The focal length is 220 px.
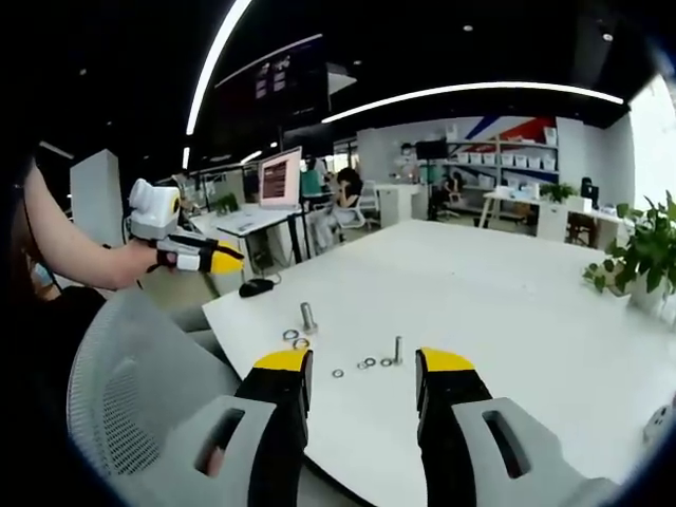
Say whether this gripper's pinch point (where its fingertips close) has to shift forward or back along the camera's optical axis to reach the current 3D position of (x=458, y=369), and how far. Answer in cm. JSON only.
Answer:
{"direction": "back", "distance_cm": 5.0}

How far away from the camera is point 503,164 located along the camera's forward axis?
4.074 meters

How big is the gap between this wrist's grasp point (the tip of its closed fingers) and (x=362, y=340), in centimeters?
29.0

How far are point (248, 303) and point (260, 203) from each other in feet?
2.039

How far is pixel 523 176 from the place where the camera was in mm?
3809

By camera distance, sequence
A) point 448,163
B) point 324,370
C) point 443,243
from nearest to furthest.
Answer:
point 324,370 → point 443,243 → point 448,163

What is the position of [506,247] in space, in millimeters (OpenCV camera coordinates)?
(617, -20, 761)

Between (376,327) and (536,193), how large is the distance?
327.5 centimetres

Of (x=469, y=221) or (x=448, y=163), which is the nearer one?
(x=469, y=221)

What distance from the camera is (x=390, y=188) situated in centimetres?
369.1

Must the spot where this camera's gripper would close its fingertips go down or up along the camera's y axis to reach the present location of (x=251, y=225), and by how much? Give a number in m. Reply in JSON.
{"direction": "up", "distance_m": 0.148}

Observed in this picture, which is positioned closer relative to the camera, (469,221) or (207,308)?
(207,308)

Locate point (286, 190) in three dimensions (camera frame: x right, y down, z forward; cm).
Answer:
(-26.8, -24.4, 82.9)

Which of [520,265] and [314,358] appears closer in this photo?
[314,358]

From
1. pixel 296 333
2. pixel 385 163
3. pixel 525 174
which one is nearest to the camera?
pixel 296 333

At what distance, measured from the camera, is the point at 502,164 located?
4.092 meters

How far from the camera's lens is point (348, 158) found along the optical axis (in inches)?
240.28

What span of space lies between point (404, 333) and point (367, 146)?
21.836ft

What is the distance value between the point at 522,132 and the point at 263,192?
18.607 feet

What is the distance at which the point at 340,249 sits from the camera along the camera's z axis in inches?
35.02

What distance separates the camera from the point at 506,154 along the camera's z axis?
155.64 inches

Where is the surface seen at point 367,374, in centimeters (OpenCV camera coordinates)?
(1.9, 19.2, 31.5)

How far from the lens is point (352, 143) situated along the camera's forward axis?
6.219 metres

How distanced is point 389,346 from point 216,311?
46.1cm

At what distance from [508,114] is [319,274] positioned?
5.908 meters

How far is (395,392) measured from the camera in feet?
0.903

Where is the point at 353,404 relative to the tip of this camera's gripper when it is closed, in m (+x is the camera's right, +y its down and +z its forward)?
(-0.014, 0.158, 0.134)
